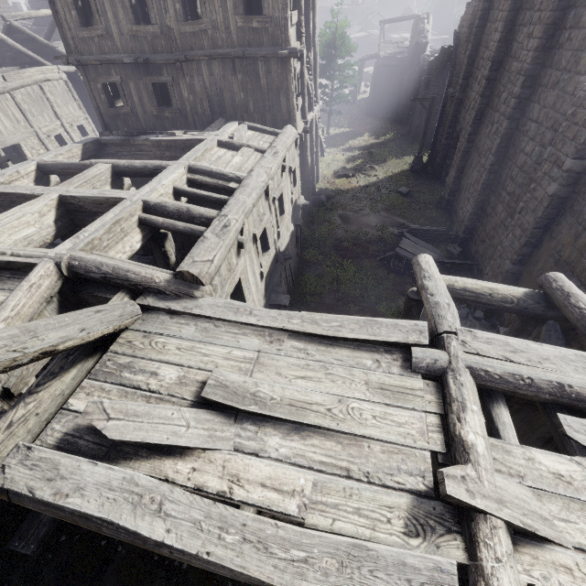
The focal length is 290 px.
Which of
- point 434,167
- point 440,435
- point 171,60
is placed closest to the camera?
point 440,435

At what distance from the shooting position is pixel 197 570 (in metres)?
6.41

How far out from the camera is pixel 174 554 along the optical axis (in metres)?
2.79

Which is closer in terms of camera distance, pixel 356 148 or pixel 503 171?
pixel 503 171

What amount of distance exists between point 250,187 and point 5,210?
19.9ft

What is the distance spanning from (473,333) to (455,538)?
2.28 meters

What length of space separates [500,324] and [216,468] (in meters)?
11.3

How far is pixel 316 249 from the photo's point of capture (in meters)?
14.4

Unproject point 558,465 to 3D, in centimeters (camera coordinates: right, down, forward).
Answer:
(263, 171, 290)

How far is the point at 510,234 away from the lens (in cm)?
1002

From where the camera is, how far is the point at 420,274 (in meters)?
5.32

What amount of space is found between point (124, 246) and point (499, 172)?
1413cm

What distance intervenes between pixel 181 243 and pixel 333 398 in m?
11.4

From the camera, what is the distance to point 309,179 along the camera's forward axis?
16094 mm

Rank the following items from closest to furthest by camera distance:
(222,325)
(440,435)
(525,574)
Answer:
(525,574) → (440,435) → (222,325)

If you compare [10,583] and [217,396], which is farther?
[10,583]

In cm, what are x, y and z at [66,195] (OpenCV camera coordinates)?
(-510, -219, 659)

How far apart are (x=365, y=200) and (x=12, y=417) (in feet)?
64.1

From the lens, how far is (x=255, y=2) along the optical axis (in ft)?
38.8

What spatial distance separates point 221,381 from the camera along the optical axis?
11.5ft

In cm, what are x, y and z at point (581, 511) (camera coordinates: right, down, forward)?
(262, 198, 265)

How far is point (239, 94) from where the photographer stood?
40.1ft

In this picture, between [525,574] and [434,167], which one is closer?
[525,574]
